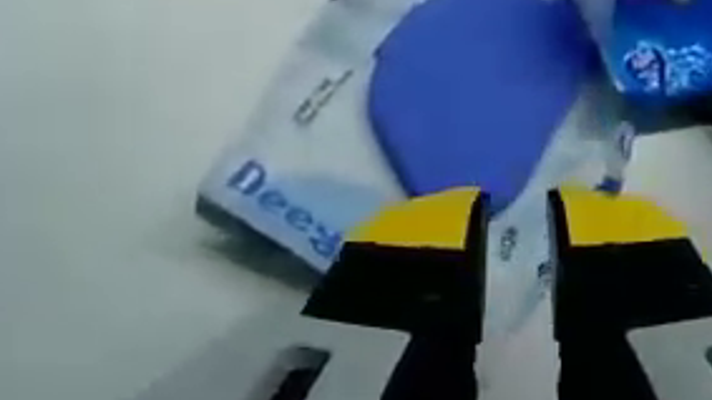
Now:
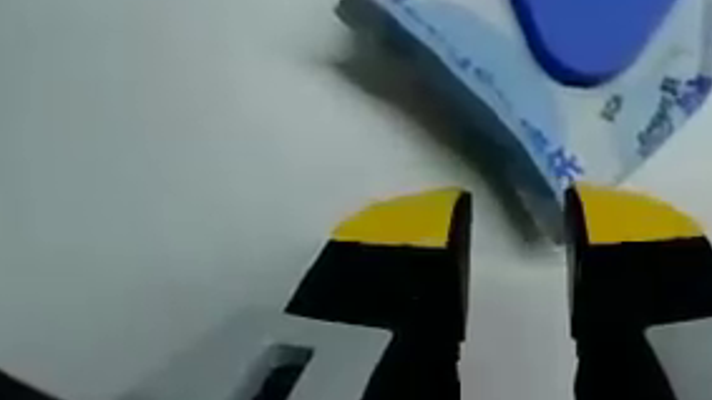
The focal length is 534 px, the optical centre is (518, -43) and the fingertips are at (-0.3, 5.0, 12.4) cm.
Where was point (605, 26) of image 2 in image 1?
[488, 152]
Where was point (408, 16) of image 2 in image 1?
[266, 206]
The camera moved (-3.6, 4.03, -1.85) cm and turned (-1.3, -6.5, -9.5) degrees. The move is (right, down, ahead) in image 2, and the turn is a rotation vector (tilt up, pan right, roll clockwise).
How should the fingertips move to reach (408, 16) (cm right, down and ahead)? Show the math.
In image 1: (266, 206)
Lens distortion: too large to triangulate
Estimated depth ≈ 15.5 cm
Right of the camera = (x − centre x) × depth ÷ focal length = (408 − 518) × 15.5 ÷ 534 = -3.2 cm
Down from the camera = (y − centre y) × depth ÷ focal length = (16 − (-43)) × 15.5 ÷ 534 = 1.7 cm
From the fingertips = (right, down, depth) − fingertips = (-3.2, 1.7, 15.5) − (-0.3, 5.0, 12.4) = (-2.9, -3.3, 3.1) cm
Between the fingers? no
